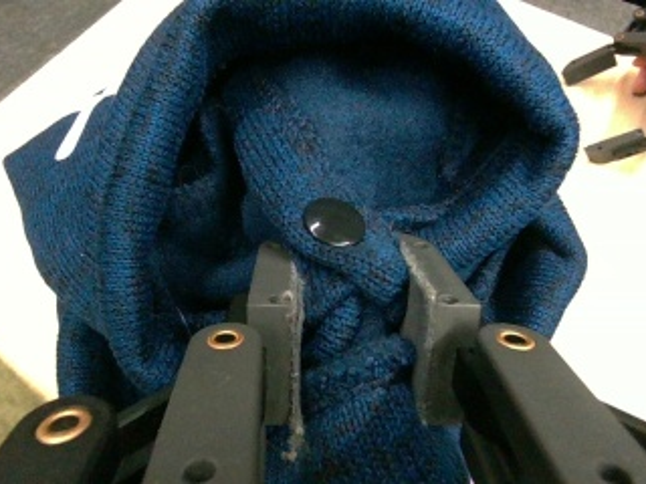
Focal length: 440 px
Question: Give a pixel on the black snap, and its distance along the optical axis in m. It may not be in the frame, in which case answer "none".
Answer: (334, 220), 0.09 meters

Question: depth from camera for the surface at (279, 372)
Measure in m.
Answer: 0.08

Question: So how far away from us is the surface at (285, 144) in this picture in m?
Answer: 0.09

